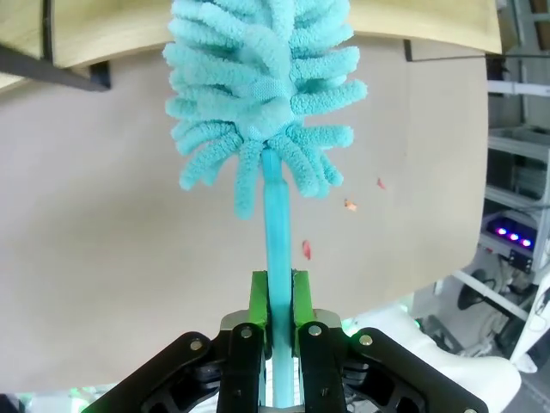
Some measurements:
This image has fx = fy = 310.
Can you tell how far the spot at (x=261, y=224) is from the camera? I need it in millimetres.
Around 390 millimetres

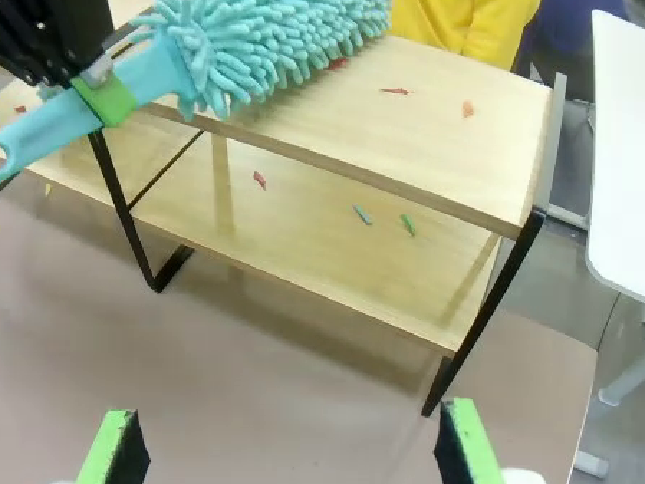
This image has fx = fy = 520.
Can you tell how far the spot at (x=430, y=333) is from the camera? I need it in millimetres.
Around 484 millimetres

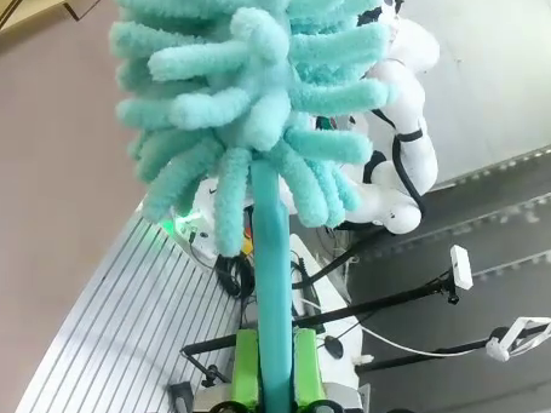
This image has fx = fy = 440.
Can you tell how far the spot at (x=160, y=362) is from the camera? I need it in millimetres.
Around 997 millimetres

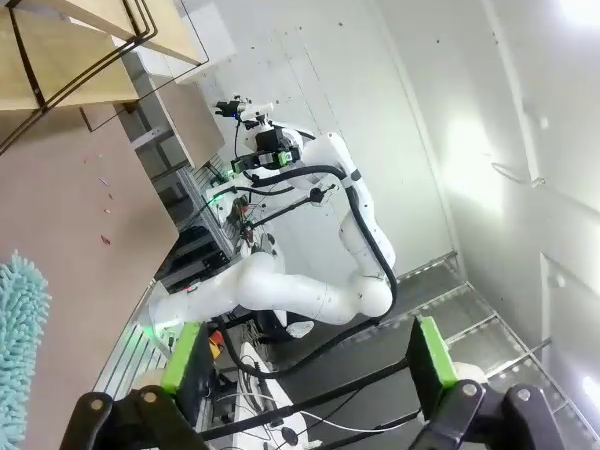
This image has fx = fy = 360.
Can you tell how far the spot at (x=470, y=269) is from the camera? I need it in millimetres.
Around 3644 millimetres

